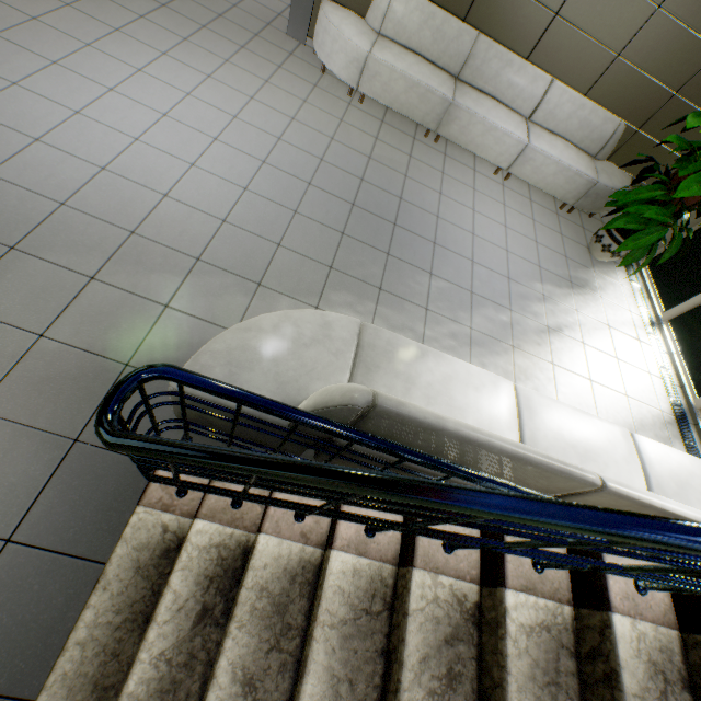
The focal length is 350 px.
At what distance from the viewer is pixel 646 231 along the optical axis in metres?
4.11

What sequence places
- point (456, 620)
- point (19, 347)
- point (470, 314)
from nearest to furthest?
point (456, 620) < point (19, 347) < point (470, 314)

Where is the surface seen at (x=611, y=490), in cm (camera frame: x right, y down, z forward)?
(122, 65, 164)

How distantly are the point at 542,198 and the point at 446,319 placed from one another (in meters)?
3.60

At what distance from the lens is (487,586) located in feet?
4.60

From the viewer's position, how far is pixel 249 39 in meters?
4.66

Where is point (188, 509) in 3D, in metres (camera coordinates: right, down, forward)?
(-0.83, 0.82, 1.81)

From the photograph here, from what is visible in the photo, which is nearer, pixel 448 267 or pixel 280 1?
pixel 448 267

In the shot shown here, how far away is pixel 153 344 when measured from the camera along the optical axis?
91.5 inches

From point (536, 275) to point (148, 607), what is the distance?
15.6 feet

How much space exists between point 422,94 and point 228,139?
273 cm

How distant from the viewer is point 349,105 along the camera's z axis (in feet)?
15.6

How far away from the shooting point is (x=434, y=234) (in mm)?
4023

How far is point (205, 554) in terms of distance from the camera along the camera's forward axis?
1.60m

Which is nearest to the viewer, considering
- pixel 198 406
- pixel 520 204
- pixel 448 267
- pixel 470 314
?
pixel 198 406

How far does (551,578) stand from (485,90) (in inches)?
232

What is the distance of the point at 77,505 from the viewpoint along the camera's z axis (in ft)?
5.91

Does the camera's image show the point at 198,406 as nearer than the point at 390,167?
Yes

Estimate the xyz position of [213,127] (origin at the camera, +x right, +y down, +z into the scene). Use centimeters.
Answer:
(-140, -227, 357)

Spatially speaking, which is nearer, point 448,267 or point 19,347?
point 19,347

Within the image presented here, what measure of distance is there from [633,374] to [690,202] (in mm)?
3069

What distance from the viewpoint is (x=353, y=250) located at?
11.3ft

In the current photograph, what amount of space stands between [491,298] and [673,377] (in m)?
2.68
